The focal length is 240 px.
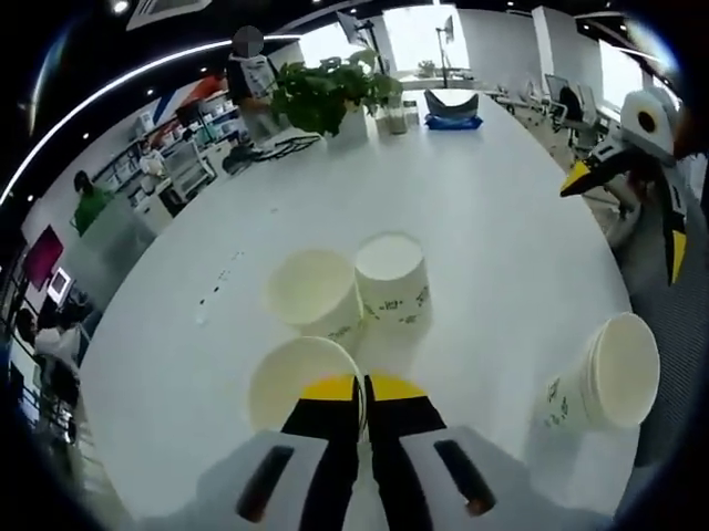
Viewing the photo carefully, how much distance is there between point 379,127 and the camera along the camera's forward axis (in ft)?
2.106

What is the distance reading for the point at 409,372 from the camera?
0.187 meters

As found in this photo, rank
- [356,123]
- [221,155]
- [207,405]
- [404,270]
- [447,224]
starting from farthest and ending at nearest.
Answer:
[221,155], [356,123], [447,224], [207,405], [404,270]

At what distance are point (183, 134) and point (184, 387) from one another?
15.376 ft

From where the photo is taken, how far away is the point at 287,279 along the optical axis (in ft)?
0.585

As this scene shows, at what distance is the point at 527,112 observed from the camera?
266.7cm

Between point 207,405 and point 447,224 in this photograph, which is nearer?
point 207,405

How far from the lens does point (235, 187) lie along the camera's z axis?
0.648 meters

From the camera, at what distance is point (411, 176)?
411 mm

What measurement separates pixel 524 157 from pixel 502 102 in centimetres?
391.2

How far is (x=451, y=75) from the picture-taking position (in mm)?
2188

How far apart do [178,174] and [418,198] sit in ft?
8.894

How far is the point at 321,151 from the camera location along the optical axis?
64.5 cm

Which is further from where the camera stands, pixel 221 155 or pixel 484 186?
pixel 221 155

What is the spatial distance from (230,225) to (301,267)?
38.0 cm

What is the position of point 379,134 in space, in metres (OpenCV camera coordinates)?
(0.062, -0.405, 0.646)

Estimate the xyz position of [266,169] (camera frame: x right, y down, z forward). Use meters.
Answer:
(-0.299, -0.306, 0.670)

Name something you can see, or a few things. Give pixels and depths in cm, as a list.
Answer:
- green plant (324, 95): 46.9 cm
